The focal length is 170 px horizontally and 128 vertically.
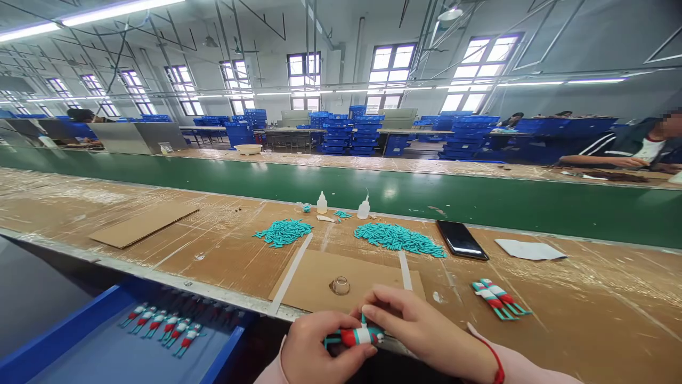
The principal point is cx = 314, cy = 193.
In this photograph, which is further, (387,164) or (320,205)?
(387,164)

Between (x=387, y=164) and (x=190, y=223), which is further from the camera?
(x=387, y=164)

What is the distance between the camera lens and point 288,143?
480.1 cm

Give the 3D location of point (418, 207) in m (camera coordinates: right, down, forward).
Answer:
(0.415, 0.074, 0.665)

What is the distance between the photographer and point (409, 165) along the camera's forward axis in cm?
122.9

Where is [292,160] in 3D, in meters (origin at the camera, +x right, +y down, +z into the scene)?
(-0.181, -0.363, 1.390)

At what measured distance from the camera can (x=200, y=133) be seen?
6.789 meters

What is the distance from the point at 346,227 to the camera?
1.754 ft

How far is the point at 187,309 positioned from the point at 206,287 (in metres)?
0.299

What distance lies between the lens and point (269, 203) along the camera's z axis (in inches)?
26.96

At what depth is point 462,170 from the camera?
1088 mm

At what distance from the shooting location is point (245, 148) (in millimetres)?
1602

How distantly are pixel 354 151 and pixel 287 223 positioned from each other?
144.73 inches

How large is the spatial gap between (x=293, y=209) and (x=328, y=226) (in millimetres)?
165

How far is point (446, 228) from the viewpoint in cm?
53.2

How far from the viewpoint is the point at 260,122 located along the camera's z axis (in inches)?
186.06

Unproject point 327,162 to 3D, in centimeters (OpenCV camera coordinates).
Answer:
(10.1, -33.4, 135.0)

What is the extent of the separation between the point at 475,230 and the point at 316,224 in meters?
0.505

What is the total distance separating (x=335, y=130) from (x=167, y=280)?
4.056 m

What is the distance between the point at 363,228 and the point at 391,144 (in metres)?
4.374
